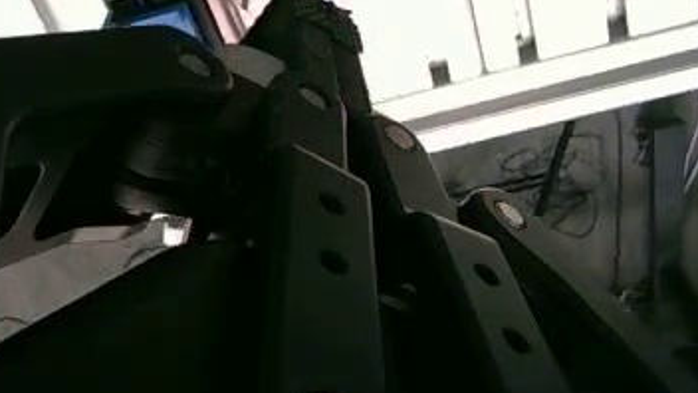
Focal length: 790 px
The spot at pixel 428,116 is 0 mm above the work surface.
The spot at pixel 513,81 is 0 mm above the work surface.
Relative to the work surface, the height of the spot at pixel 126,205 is 231 mm.
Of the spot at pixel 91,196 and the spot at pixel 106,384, the spot at pixel 106,384 is higher.
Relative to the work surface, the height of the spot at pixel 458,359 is 258 mm.
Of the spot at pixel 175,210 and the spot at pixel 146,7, the spot at pixel 175,210 is higher.
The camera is 312 mm above the work surface.
